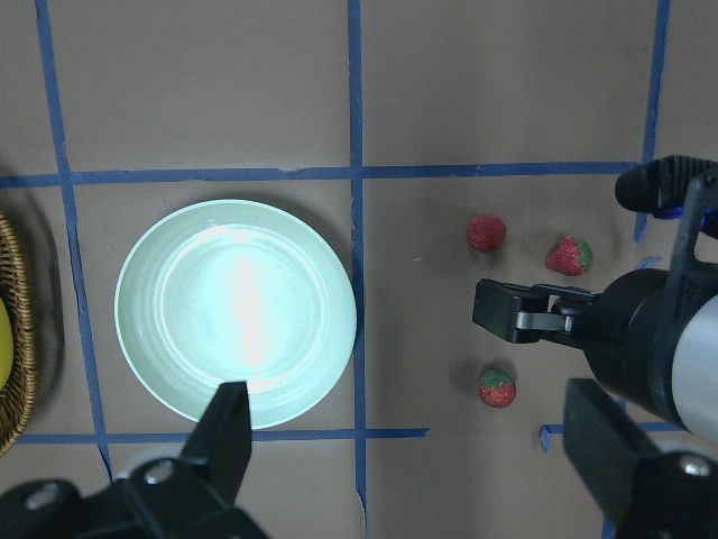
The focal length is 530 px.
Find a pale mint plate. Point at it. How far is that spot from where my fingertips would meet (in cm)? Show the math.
Where the fingertips would meet: pixel (405, 395), depth ≈ 15.9 cm
Pale mint plate: pixel (232, 292), depth ≈ 44.4 cm
Forward = object depth - fingertip depth = 44.4 - 15.9 = 28.5 cm
Right of the fingertips ≈ -12.6 cm
Down from the fingertips ≈ -1.7 cm
Straight-line distance = √(forward² + right² + down²) = √(28.5² + (-12.6)² + (-1.7)²) = 31.2 cm
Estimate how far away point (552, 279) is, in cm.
45.2
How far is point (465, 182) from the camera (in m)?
0.43
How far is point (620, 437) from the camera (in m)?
0.11
